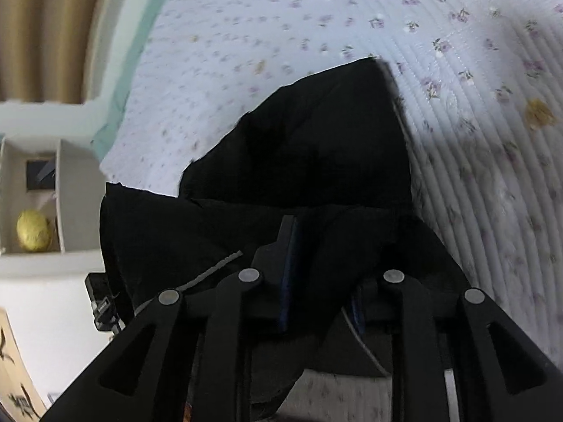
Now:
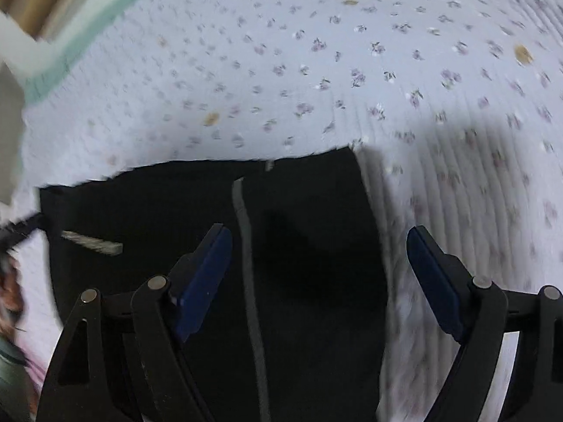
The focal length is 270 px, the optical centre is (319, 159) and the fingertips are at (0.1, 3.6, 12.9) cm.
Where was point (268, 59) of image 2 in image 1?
[285, 0]
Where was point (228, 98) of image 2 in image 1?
[267, 45]
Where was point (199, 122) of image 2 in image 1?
[252, 73]
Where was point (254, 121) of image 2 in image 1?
[294, 48]
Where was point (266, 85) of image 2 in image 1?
[291, 19]
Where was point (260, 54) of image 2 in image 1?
[277, 1]
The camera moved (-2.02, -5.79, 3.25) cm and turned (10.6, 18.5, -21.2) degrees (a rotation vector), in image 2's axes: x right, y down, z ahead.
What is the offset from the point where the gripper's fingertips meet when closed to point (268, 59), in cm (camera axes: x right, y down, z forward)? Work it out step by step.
In image 1: (285, 0)
Lens distortion: too large to triangulate
Estimated depth ~ 29.9 cm
Right of the camera ~ -6.1 cm
Down from the camera ~ -11.9 cm
From the fingertips = (right, down, depth) - fingertips = (-6.1, -11.9, 29.9) - (0.1, 3.6, 12.9) = (-6.2, -15.5, 17.0) cm
Between the fingers? no
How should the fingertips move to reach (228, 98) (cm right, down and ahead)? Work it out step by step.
In image 1: (267, 45)
Lens distortion: too large to triangulate
Estimated depth ~ 29.9 cm
Right of the camera ~ -10.7 cm
Down from the camera ~ -7.2 cm
From the fingertips = (right, down, depth) - fingertips = (-10.7, -7.2, 29.9) - (0.1, 3.6, 12.9) = (-10.8, -10.8, 17.0) cm
Between the fingers? no
